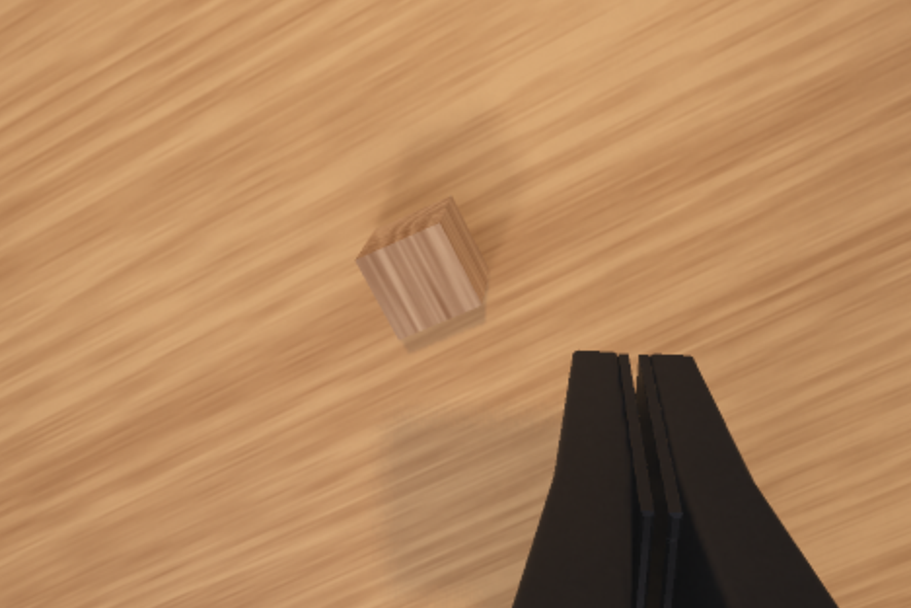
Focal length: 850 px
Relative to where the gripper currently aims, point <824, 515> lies 74mm to the right and 112mm down.
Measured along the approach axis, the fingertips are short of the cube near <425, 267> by 113mm.
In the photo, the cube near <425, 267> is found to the left of the gripper.
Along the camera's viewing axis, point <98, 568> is 279mm out.
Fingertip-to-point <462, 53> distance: 145mm.
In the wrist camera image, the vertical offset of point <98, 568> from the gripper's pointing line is 141mm down.
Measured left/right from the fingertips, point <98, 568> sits 156mm to the left.
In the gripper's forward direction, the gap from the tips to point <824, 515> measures 136mm.
